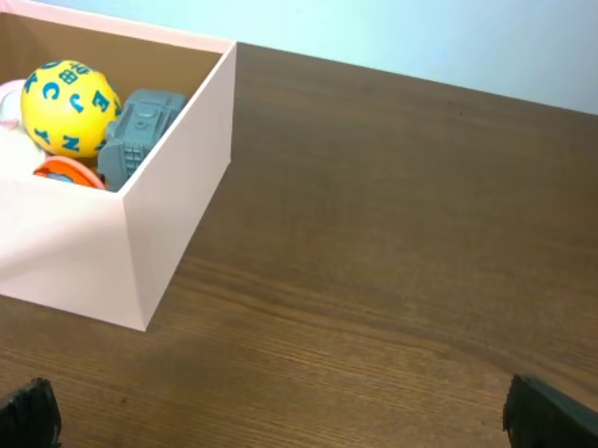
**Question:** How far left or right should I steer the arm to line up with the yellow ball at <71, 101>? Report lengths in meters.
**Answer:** Left by 0.130 m

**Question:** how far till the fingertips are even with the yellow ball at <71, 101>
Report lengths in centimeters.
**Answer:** 22.3 cm

